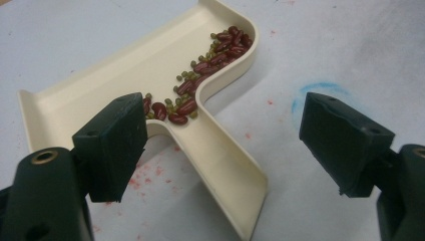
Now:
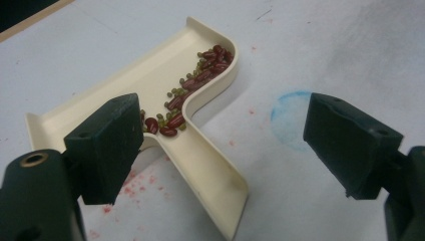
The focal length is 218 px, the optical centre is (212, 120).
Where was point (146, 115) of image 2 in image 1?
[153, 100]
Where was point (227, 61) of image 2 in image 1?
[244, 45]
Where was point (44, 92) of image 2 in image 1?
[39, 68]
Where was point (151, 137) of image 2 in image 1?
[159, 123]
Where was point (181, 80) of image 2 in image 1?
[193, 63]
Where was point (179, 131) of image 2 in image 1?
[190, 118]
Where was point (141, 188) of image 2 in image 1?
[147, 179]
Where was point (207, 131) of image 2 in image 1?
[222, 120]
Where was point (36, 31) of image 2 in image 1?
[30, 0]
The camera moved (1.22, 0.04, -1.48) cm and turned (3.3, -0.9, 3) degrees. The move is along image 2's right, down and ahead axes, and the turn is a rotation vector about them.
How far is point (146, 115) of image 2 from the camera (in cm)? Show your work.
In image 1: (153, 100)
Lens distortion: small
With the camera's turn undone = (153, 100) rotated by (-3.3, 0.9, -3) degrees = (156, 116)
Parallax in x = 156 - 146 = 10 px
Pixels from centre = 156 - 212 = -56 px
Depth = (focal length × move right - pixels from centre × move ahead) / parallax = (218 × 1.22 - (-56) × (-1.48)) / 10 = (265.96 - 82.88) / 10 = 183.08 / 10 = 18.3 cm
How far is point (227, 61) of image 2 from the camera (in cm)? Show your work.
In image 1: (244, 45)
Lens distortion: small
With the camera's turn undone = (244, 45) rotated by (-3.3, 0.9, -3) degrees = (243, 57)
Parallax in x = 243 - 227 = 16 px
Pixels from centre = 243 - 212 = 31 px
Depth = (focal length × move right - pixels from centre × move ahead) / parallax = (218 × 1.22 - 31 × (-1.48)) / 16 = (265.96 - (-45.88)) / 16 = 311.84 / 16 = 19.5 cm
